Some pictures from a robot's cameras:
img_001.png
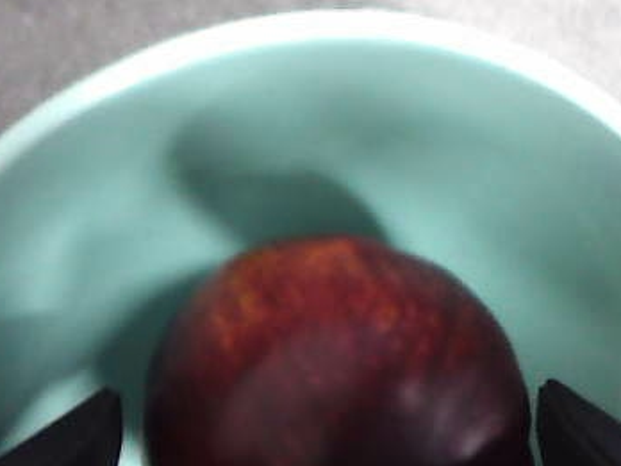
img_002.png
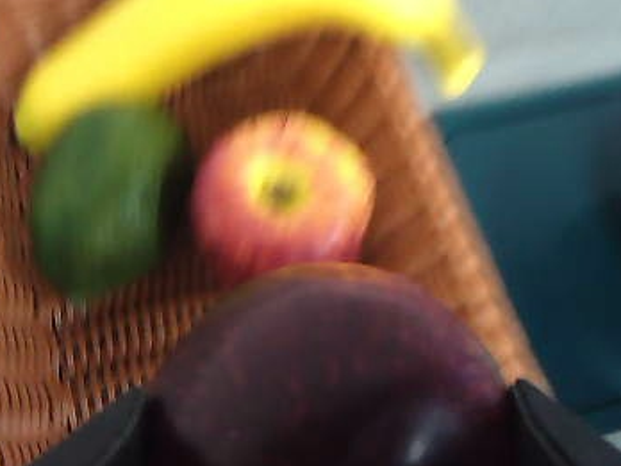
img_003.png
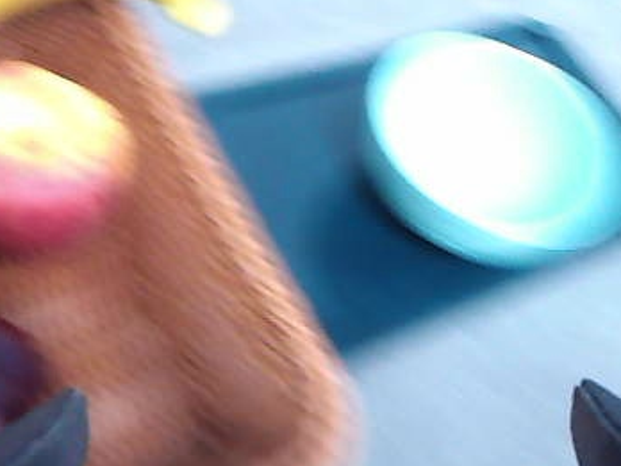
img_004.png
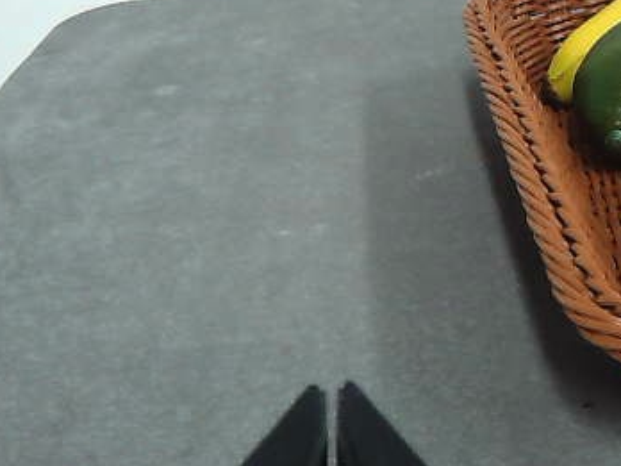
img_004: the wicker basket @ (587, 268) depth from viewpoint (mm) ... 226
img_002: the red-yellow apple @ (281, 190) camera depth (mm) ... 296
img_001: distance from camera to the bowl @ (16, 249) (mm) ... 115
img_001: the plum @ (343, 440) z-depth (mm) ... 99
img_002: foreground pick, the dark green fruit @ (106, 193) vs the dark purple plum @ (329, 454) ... dark purple plum
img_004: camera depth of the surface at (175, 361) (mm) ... 313
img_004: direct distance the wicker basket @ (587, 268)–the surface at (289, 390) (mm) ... 117
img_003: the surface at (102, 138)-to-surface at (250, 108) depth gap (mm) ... 119
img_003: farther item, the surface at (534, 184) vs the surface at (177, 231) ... surface at (534, 184)
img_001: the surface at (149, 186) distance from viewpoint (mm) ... 131
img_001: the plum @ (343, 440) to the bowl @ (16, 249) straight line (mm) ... 53
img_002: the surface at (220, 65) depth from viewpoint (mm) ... 372
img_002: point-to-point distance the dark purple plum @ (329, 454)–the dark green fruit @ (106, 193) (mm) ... 222
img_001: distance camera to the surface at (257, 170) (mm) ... 142
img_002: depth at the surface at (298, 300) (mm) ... 114
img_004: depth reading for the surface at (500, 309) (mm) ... 308
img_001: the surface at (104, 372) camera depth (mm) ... 151
